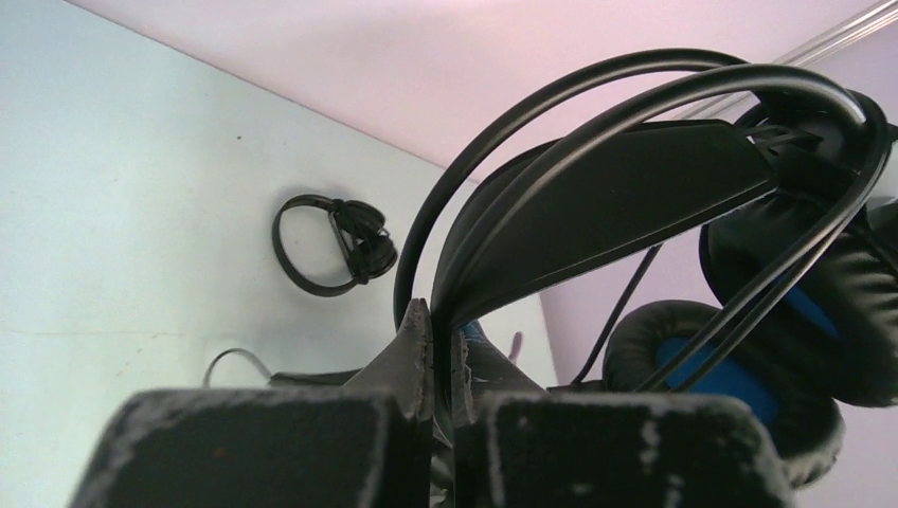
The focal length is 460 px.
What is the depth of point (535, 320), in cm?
98.1
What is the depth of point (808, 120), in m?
0.144
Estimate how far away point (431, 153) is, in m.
0.903
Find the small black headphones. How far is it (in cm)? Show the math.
Position in the image: (357, 219)
Endpoints: (277, 259), (384, 222)
Apparent span = √((384 − 277)² + (259 − 222)²) = 113 px
Actual span ≈ 16.2 cm
Distance from the camera = focal length × actual span / apparent span = 460 × 16.2 / 113 = 65.9 cm
